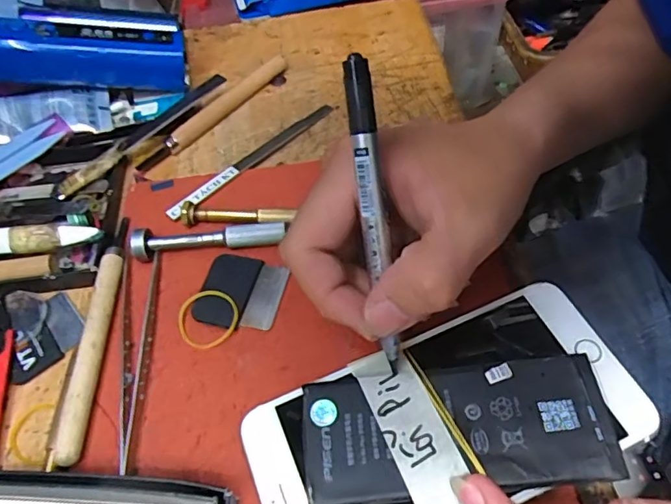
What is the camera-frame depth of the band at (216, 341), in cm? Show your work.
Edges: (177, 319), (239, 319)
True size parallel to the image plane ≈ 3.0 cm
Size in pixels = 239 − 177 = 62 px
Focal length ≈ 520 px
Depth = focal length × true size ÷ size in pixels = 520 × 3.0 ÷ 62 = 25.2 cm
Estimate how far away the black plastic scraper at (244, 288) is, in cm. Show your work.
Edges: (202, 284), (278, 308)
True size parallel to the image plane ≈ 4.0 cm
Size in pixels = √((278 − 202)² + (308 − 284)²) = 80 px
Depth = focal length × true size ÷ size in pixels = 520 × 4.0 ÷ 80 = 26.0 cm
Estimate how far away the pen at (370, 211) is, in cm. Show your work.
Edges: (355, 52), (392, 371)
True size parallel to the image plane ≈ 12.4 cm
Size in pixels = √((392 − 355)² + (371 − 52)²) = 321 px
Depth = focal length × true size ÷ size in pixels = 520 × 12.4 ÷ 321 = 20.1 cm
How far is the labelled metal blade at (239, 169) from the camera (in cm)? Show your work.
Edges: (168, 217), (331, 106)
True size parallel to the image plane ≈ 12.1 cm
Size in pixels = √((331 − 168)² + (217 − 106)²) = 197 px
Depth = focal length × true size ÷ size in pixels = 520 × 12.1 ÷ 197 = 31.9 cm
